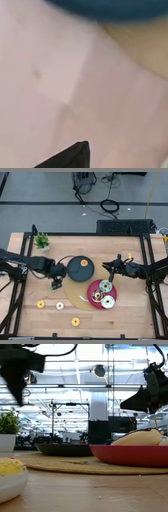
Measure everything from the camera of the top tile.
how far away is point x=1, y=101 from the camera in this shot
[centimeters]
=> 23.2 cm
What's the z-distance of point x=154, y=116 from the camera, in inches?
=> 7.9 in
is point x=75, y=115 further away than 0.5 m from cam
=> no
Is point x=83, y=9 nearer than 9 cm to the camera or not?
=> no
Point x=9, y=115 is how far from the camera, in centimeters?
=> 23.1 cm
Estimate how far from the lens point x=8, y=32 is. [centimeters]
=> 22.7 cm
